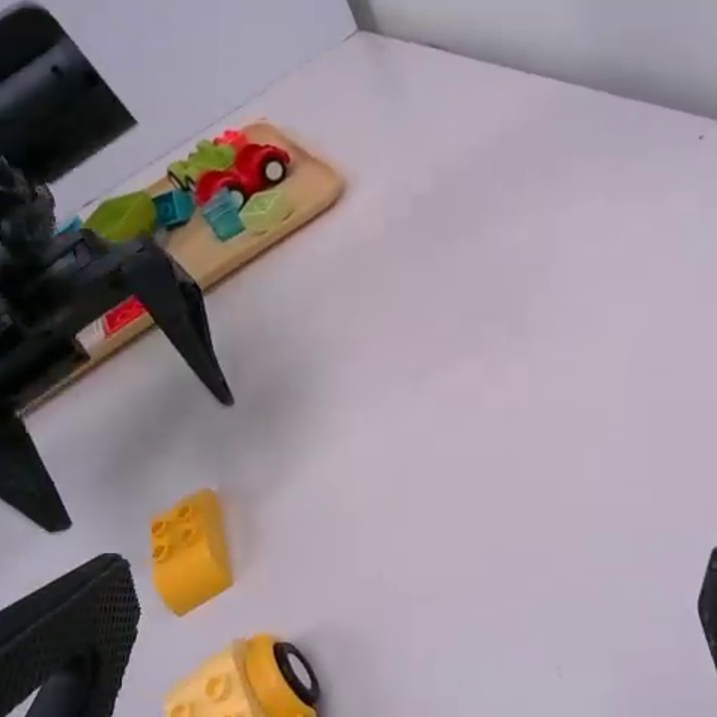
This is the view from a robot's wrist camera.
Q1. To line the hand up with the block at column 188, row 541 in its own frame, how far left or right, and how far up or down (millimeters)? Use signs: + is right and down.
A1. [-114, 134]

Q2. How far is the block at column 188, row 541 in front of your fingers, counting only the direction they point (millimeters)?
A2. 156

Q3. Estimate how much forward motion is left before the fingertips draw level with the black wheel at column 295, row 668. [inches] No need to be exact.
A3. 4

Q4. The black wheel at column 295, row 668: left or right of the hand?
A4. left

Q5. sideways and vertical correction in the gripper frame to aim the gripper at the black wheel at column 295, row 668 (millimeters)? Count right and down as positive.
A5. [-50, 147]

